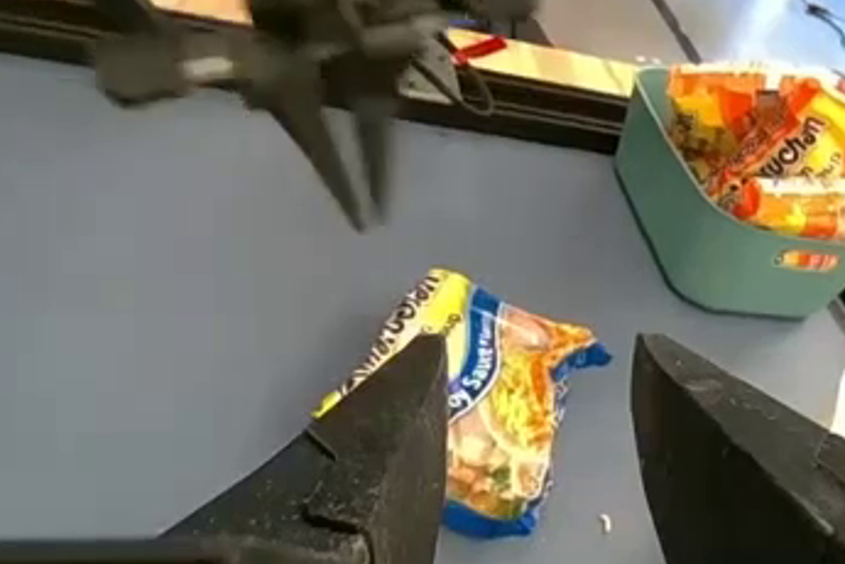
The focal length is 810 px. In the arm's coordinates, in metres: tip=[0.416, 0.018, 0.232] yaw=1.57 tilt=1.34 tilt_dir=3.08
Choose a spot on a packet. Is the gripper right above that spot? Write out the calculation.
Packet: at (518, 351)
Spot straight below the gripper: below the picture
Gap right in the picture ~ 0.052 m
Gap up in the picture ~ 0.210 m
Picture right, in the arm's axes = (cos(yaw), sin(yaw)) = (cos(1.57), sin(1.57)) = (0.001, 1.000)
Picture up, in the arm's axes = (-sin(yaw), cos(yaw)) = (-1.000, 0.001)
Move = gap right * picture right + gap up * picture up = 0.052 * (0.001, 1.000) + 0.210 * (-1.000, 0.001) = (-0.210, 0.052) m
Target = tip + move = (0.416, 0.018) + (-0.210, 0.052) = (0.206, 0.070) m
Distance to move = sqrt((-0.210)**2 + 0.052**2) = 0.216 m
Lined up (within 0.02 m)? 0.216 >= 0.02, so no
